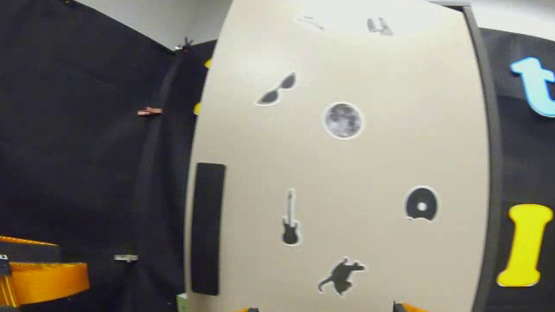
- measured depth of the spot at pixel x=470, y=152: 11.1 inches
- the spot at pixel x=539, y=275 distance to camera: 18.4 inches
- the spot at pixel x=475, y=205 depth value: 10.5 inches
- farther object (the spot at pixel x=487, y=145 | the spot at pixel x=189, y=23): the spot at pixel x=189, y=23
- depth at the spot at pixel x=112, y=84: 41.0 inches
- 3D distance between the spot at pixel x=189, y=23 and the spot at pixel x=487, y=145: 62.7 inches
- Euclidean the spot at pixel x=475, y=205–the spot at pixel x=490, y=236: 1.9 inches
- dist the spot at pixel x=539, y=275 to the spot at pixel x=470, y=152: 26.9 inches
